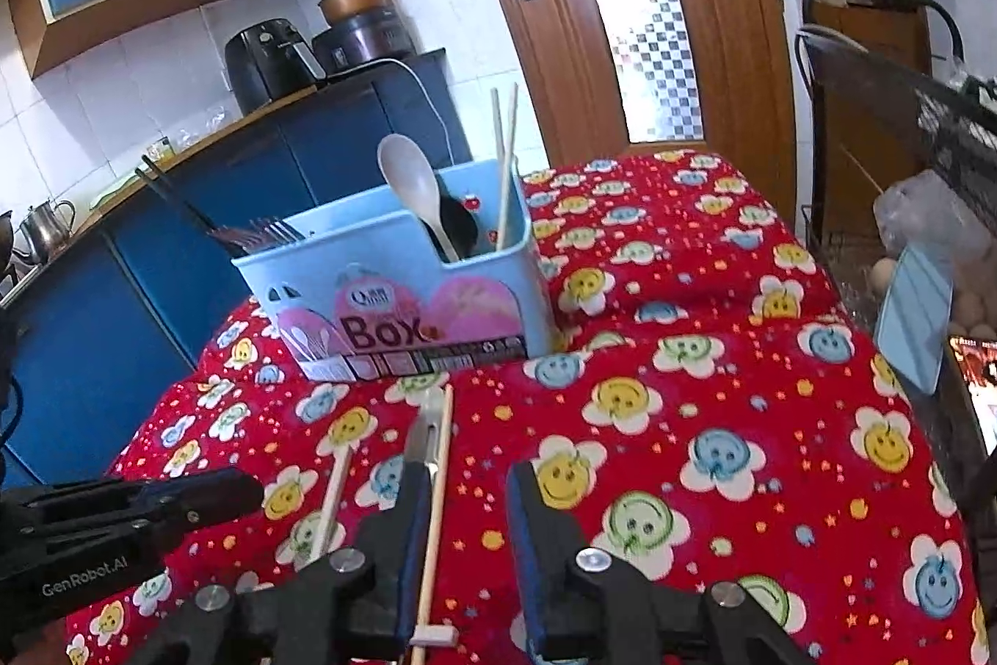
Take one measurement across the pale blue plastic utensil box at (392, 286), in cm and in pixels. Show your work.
Real size ≈ 12.5 cm
Opposite edges: (370, 190), (412, 374)
Size in pixels = √((412 − 370)² + (374 − 190)²) = 189 px
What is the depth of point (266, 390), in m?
0.335
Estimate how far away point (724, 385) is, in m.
0.201
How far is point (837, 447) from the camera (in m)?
0.150
